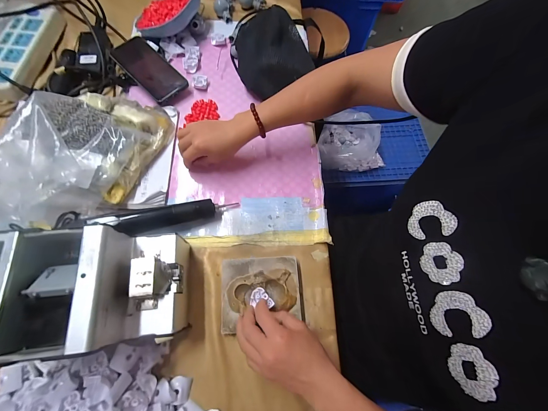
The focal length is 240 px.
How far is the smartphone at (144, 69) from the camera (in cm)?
50.2
